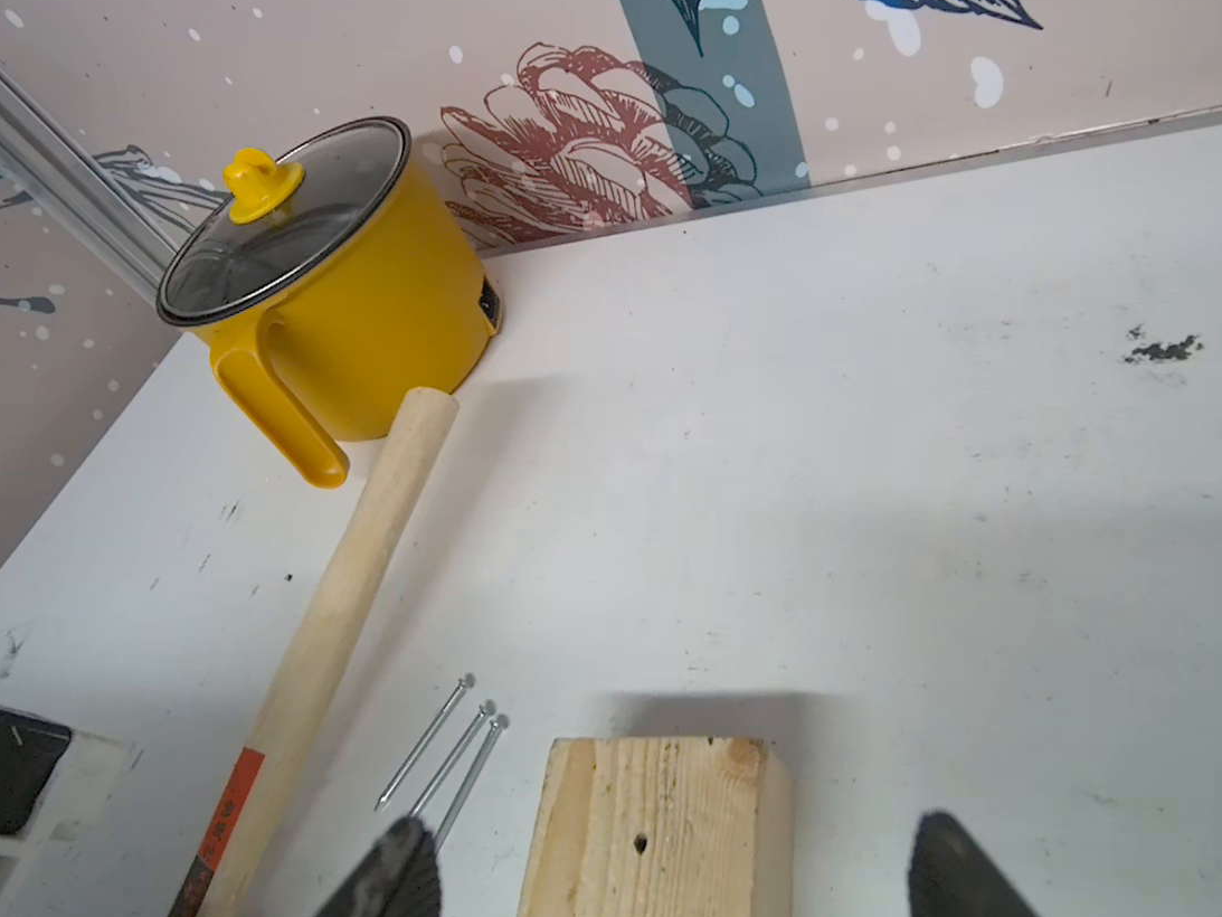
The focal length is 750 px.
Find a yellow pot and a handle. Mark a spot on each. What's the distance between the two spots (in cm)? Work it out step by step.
Yellow pot: pixel (331, 287), depth ~ 40.4 cm
Handle: pixel (248, 377), depth ~ 38.8 cm
Difference in the image plane ~ 5.8 cm
Depth difference = 40.4 - 38.8 = 1.6 cm
Straight-line distance = sqrt(difference in the image plane**2 + depth difference**2) = sqrt(5.8**2 + 1.6**2) = 6.0 cm
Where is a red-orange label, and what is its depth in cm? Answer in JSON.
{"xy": [248, 758], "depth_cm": 31.6}
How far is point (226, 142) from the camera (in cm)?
62.2
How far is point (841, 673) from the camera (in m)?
0.287
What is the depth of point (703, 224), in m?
0.496
